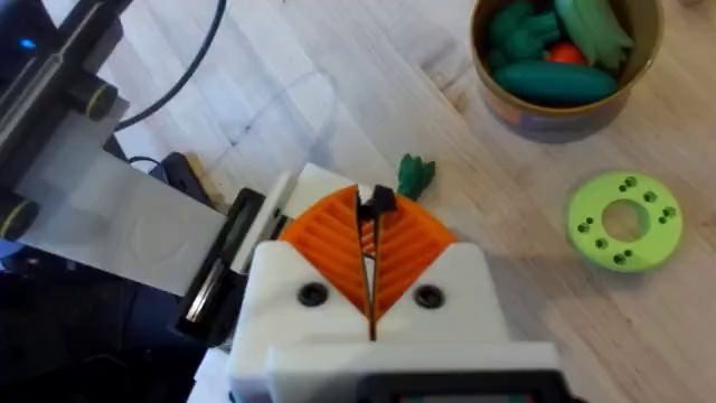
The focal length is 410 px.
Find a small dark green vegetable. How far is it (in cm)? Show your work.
Position in the image: (416, 171)
Endpoints: (398, 171), (430, 183)
Apparent size = sqrt((430 - 398)^2 + (183 - 171)^2) = 34 px
Real size: about 3.5 cm
Distance = focal length * real size / apparent size = 410 * 3.5 / 34 = 42.2 cm
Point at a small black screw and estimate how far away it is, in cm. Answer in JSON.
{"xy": [376, 202], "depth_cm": 17.9}
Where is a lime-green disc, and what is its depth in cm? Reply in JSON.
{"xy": [623, 219], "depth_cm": 37.5}
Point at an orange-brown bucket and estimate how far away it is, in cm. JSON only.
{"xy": [537, 112], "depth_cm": 32.6}
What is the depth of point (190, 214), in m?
0.248
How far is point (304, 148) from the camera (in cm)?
48.0
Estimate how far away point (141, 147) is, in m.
0.551
